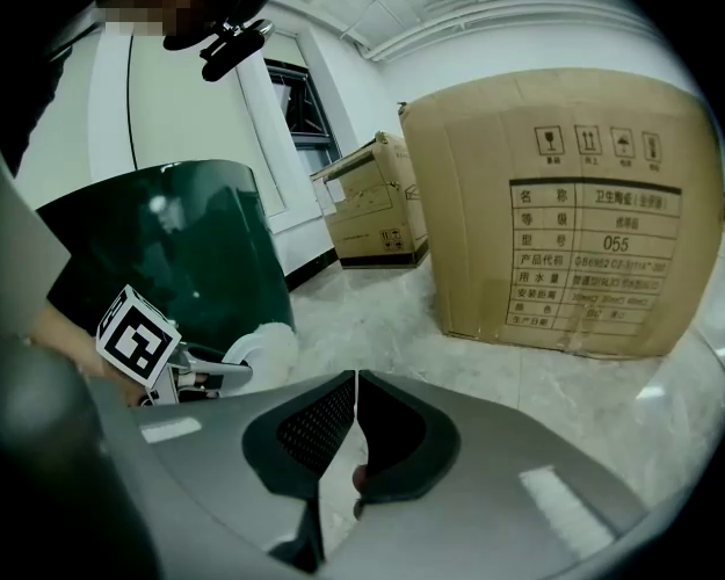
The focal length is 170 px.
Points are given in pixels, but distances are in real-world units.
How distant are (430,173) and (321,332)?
19.42 inches

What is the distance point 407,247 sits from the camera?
2.257ft

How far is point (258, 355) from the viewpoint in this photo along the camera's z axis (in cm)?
21.8

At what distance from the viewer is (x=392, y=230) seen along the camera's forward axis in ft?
2.23

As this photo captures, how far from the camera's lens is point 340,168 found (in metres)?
0.63

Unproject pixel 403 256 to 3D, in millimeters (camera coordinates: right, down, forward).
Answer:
(171, -139, 724)

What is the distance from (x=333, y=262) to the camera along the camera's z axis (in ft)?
3.88

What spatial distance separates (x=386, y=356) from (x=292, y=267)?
2.583 feet

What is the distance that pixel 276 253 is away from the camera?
1.493ft

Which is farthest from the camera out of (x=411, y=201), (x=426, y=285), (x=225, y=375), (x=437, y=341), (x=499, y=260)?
(x=411, y=201)

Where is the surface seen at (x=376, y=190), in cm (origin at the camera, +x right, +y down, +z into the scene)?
(5.4, -37.6, 61.2)

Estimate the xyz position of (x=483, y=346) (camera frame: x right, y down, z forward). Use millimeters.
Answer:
(249, 116, 314)

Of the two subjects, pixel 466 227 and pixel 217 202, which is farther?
pixel 217 202

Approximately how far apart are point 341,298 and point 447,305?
444 mm

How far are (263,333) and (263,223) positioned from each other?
29.5 cm

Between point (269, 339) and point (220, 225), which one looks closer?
point (269, 339)

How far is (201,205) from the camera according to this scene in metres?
0.23

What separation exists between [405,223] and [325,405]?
2.185 ft

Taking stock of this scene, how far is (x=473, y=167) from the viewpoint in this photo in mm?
177

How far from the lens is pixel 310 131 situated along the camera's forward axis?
4.282ft

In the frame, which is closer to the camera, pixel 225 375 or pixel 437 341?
pixel 225 375

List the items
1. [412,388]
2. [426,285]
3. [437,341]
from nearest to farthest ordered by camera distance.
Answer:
[412,388], [437,341], [426,285]

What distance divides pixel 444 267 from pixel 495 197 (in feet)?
0.44
